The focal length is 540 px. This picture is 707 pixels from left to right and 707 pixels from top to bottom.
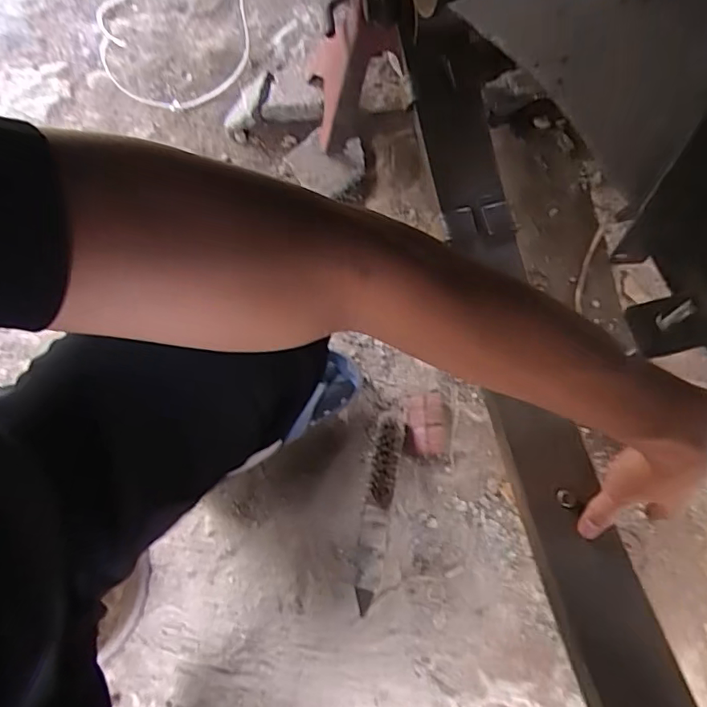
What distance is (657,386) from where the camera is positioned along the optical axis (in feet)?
0.976

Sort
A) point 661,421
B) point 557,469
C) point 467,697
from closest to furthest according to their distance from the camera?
point 661,421, point 557,469, point 467,697

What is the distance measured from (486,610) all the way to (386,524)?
0.150m

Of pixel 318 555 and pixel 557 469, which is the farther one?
pixel 318 555

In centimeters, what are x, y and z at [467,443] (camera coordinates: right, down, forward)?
(14.7, 11.5, 69.1)

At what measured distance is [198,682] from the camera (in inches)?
24.97

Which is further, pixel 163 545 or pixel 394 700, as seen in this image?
pixel 163 545

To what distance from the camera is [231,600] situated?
2.156ft

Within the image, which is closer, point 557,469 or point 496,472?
point 557,469

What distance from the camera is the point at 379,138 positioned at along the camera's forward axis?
32.24 inches

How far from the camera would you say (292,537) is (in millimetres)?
669

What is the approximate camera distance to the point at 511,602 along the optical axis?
631mm

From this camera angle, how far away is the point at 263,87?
0.853 m

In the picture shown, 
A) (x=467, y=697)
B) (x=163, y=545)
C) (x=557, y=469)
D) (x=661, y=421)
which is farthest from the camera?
(x=163, y=545)

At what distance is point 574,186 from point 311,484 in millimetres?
573

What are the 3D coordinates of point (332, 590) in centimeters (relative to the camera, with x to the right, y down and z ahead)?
(-2.6, 28.5, 64.4)

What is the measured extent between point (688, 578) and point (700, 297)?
62.1cm

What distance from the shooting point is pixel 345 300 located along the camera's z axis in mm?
244

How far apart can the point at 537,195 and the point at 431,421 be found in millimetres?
383

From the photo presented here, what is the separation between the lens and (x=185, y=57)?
0.897m

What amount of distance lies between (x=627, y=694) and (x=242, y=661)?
1.418 ft

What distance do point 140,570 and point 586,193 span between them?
0.794m

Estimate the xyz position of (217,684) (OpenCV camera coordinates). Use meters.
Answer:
(-0.161, 0.391, 0.635)
